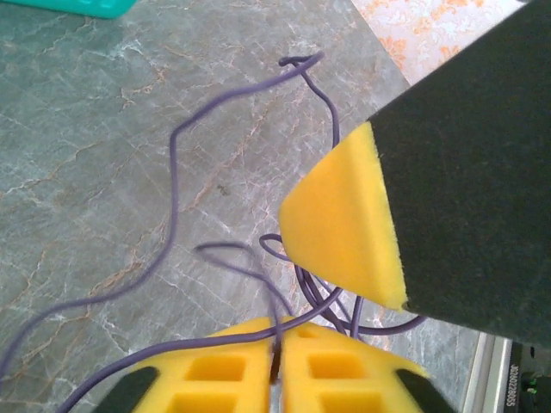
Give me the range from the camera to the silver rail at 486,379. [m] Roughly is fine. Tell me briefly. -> The silver rail at 486,379 is at a depth of 0.28 m.
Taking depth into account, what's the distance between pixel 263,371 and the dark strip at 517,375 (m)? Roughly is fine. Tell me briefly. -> The Euclidean distance from pixel 263,371 to the dark strip at 517,375 measures 0.35 m.
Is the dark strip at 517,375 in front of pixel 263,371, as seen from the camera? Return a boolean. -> false
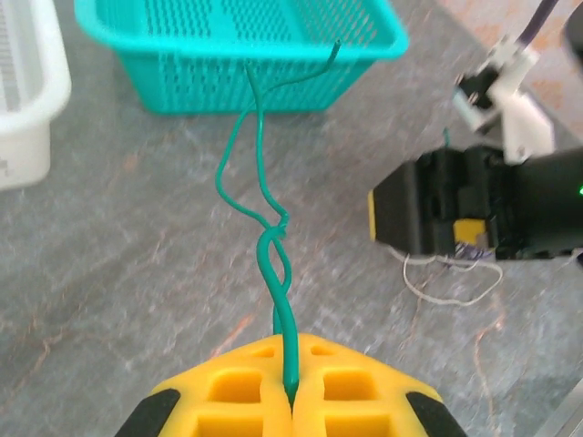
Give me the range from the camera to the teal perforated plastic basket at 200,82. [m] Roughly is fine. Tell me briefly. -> The teal perforated plastic basket at 200,82 is at a depth of 0.29 m.
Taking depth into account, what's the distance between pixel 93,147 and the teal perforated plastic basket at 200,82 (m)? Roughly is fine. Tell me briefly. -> The Euclidean distance from pixel 93,147 to the teal perforated plastic basket at 200,82 measures 0.11 m.
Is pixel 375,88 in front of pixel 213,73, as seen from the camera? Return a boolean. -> false
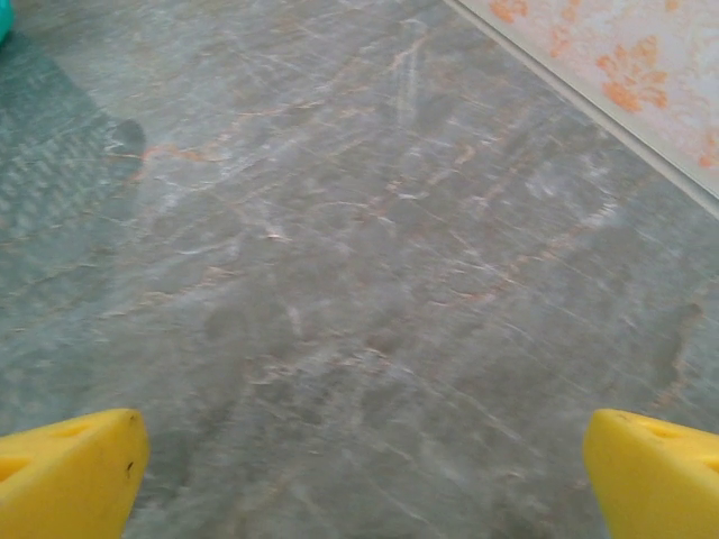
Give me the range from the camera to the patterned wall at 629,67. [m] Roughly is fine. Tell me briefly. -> The patterned wall at 629,67 is at a depth of 0.29 m.
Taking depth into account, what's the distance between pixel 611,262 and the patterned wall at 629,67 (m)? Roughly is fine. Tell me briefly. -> The Euclidean distance from pixel 611,262 to the patterned wall at 629,67 measures 0.19 m.
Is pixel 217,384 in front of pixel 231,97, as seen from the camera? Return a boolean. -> true
